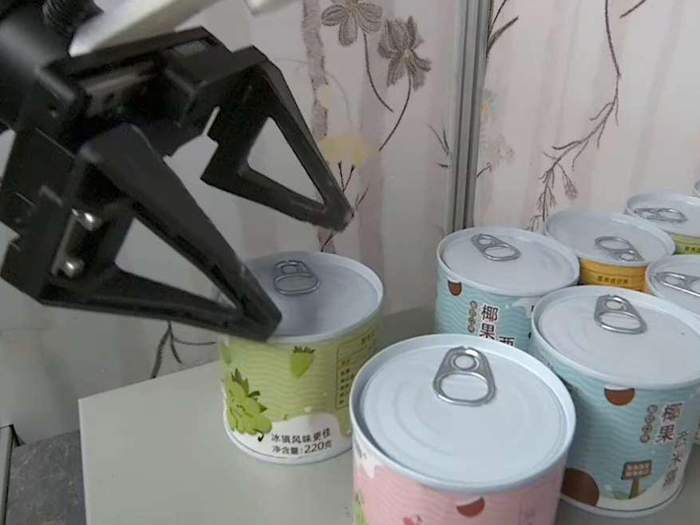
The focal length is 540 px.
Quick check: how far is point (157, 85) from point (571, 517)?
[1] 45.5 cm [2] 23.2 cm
[2]
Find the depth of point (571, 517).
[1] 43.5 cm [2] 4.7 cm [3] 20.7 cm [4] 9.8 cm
[3]
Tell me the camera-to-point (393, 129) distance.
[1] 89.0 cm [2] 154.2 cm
[1]
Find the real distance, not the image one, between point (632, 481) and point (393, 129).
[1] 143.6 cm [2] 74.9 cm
[2]
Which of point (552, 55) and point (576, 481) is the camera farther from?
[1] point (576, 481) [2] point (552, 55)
[2]
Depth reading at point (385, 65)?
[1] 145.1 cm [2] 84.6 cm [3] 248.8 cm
[2]
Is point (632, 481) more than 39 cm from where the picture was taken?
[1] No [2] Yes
[1]
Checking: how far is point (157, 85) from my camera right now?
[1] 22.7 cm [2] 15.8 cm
[1]
